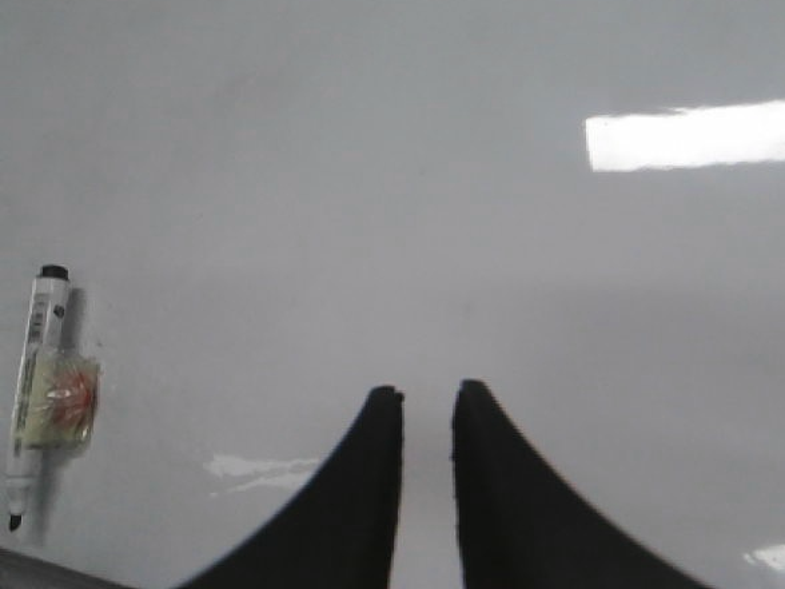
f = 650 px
Quick one: is the marker leftward of the tool tip? Answer yes or no. Answer: yes
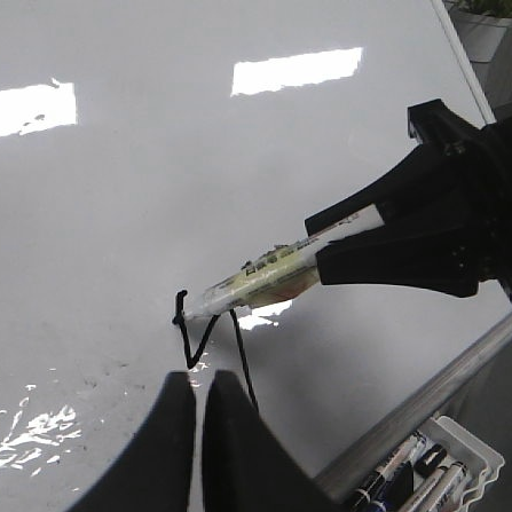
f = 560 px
Quick one: is the marker seen at 273,280 leftward of the tool tip? Answer yes or no. Answer: no
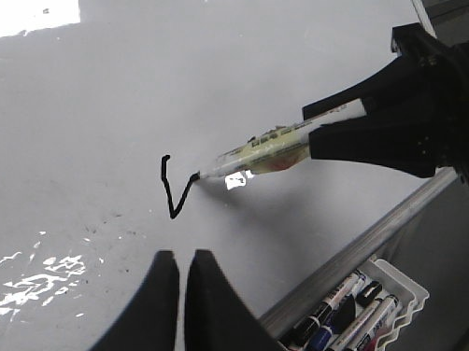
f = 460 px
Quick one: is the marker seen at 281,147 leftward of the tool tip? Answer yes or no. Answer: no
